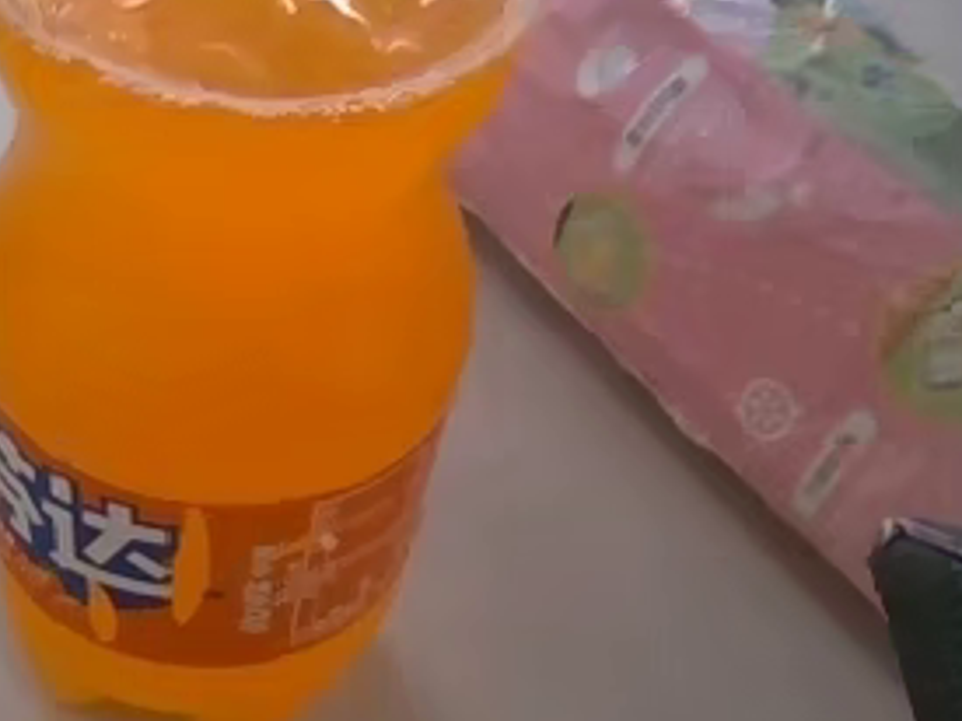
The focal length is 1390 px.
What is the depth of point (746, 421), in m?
0.229
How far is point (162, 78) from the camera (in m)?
0.118
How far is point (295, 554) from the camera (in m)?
0.161
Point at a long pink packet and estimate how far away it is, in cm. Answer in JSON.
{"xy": [876, 292], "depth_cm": 20.8}
